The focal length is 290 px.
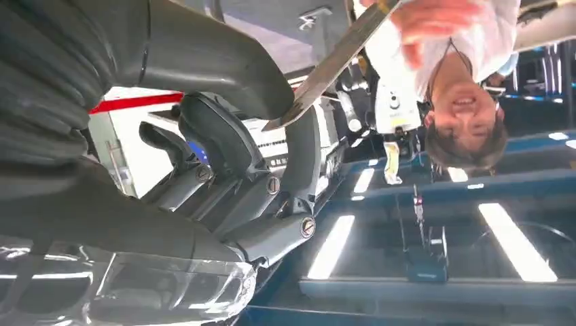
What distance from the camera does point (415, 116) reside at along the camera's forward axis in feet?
6.465

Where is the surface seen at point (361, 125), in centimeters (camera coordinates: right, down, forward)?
(51.5, -27.8, 208.7)

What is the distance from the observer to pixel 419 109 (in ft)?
6.383

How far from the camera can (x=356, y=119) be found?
2.072 meters

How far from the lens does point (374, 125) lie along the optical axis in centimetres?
207.6

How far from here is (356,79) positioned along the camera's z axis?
215.7 centimetres

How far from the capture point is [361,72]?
7.163 ft

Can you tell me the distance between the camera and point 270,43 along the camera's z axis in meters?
3.958

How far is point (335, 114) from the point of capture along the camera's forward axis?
22.942 feet

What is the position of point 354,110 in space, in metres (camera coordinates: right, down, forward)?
(0.469, -0.387, 2.076)

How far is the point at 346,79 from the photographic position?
211.8 centimetres
